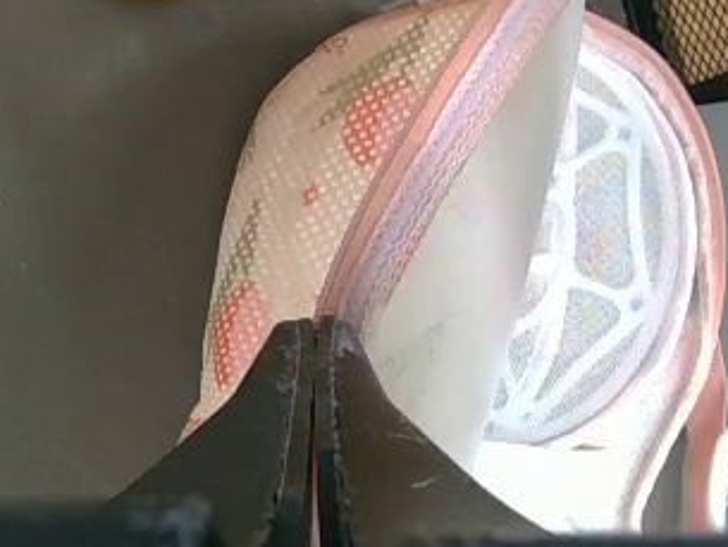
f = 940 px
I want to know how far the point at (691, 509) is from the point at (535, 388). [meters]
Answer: ~0.160 meters
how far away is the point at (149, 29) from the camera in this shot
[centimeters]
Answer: ~26.8 centimeters
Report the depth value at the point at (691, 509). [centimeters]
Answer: ~40.1 centimeters
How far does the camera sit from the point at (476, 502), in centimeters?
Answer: ~8.4 centimeters
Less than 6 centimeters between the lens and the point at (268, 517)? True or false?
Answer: false
